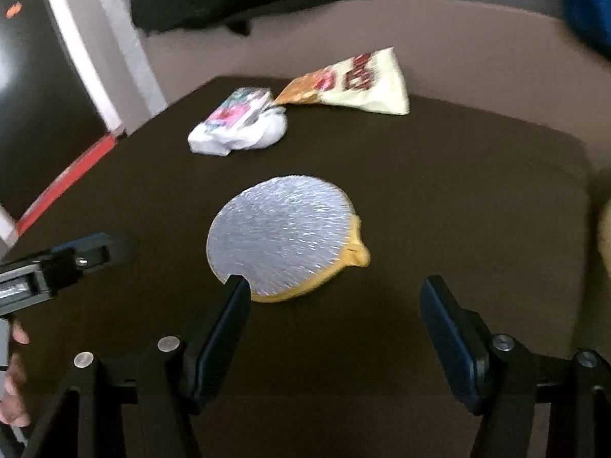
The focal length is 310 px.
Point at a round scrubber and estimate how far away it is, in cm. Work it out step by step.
Location: (286, 233)
Edge pixels: (213, 270), (351, 206)
Apparent size = sqrt((351 - 213)^2 + (270 - 206)^2) = 152 px
Physical size ≈ 10.3 cm
Depth = focal length * physical size / apparent size = 310 * 10.3 / 152 = 21.0 cm
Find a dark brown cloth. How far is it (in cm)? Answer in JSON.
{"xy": [337, 413], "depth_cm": 13.1}
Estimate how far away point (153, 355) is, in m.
0.064
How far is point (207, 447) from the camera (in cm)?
12.0
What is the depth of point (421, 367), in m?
0.142
